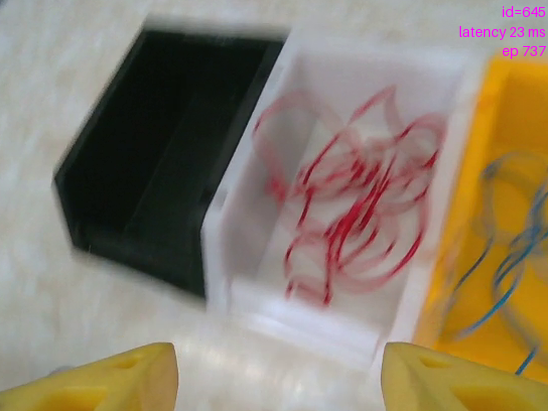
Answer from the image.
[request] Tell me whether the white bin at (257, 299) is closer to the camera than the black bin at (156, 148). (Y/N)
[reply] Y
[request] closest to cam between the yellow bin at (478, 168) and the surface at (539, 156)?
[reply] Looking at the yellow bin at (478, 168) and the surface at (539, 156), what sits nearer the lens is the yellow bin at (478, 168).
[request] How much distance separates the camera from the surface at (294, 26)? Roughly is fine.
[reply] Along the camera's viewing axis, the surface at (294, 26) is 37 cm out.
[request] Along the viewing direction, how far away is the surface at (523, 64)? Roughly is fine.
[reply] The camera's distance to the surface at (523, 64) comes out to 21 cm.
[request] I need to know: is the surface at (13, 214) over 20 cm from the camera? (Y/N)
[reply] Y
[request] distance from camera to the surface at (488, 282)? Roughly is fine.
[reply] The surface at (488, 282) appears at a camera distance of 24 cm.
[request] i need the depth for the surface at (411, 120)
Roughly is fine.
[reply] The camera's distance to the surface at (411, 120) comes out to 28 cm.
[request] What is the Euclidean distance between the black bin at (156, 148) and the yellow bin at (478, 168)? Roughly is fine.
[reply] Between the black bin at (156, 148) and the yellow bin at (478, 168), the distance is 25 cm.
